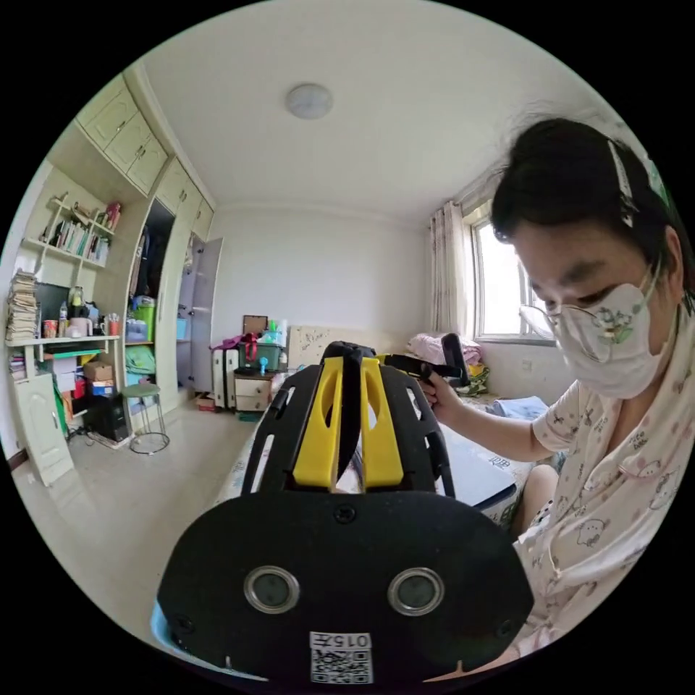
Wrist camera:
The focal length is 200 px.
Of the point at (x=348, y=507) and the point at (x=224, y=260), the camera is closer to the point at (x=348, y=507).
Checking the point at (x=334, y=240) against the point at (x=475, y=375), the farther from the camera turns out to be the point at (x=334, y=240).
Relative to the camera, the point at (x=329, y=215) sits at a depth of 3.47 metres.
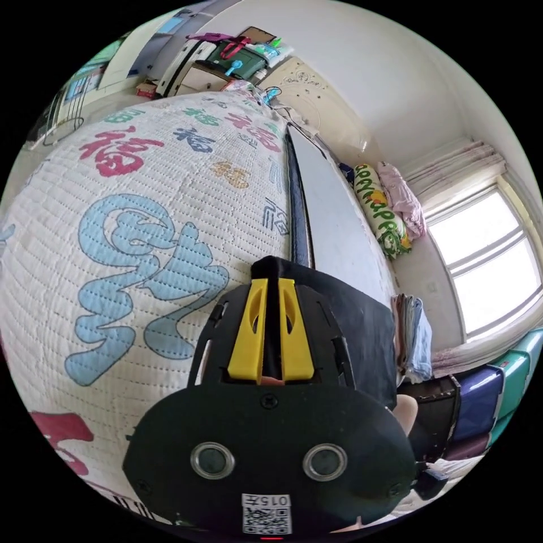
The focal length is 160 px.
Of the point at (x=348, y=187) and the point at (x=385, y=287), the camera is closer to the point at (x=385, y=287).
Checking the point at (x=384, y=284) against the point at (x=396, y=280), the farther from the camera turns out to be the point at (x=396, y=280).
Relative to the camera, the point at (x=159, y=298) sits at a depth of 0.16 metres.
